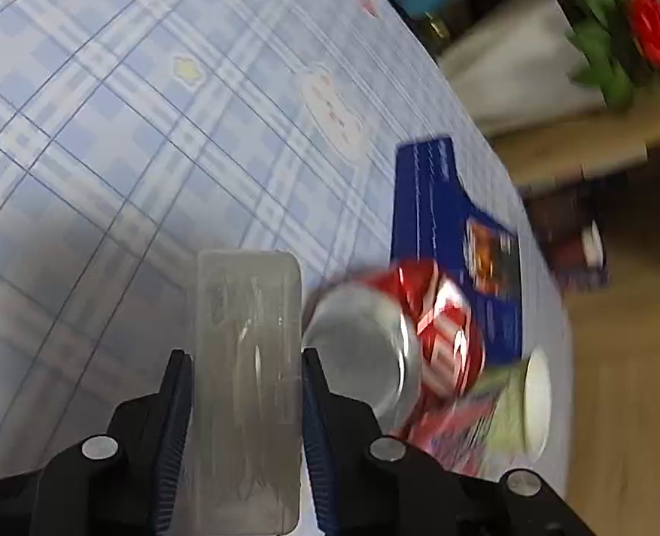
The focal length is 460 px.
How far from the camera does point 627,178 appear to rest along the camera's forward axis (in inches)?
33.11

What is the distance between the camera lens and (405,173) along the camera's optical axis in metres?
0.314

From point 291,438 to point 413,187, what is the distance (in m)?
0.223

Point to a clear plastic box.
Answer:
(248,330)

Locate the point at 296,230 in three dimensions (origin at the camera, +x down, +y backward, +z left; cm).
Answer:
(-1.8, -22.6, 1.6)

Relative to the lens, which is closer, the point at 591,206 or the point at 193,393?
the point at 193,393

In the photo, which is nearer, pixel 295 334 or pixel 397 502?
pixel 397 502

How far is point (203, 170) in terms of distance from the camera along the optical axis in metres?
0.186

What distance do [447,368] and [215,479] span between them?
14.3cm

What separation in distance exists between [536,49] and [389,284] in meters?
0.420

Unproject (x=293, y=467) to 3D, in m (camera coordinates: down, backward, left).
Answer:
(0.052, -0.114, 0.008)

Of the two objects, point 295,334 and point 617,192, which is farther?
point 617,192

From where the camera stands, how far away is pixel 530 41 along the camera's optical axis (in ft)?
1.481

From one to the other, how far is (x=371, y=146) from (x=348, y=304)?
155mm

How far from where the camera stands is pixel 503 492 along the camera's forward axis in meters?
0.072

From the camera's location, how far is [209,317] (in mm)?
116

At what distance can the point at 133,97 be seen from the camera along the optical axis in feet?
0.540

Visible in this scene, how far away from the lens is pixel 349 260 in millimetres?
256
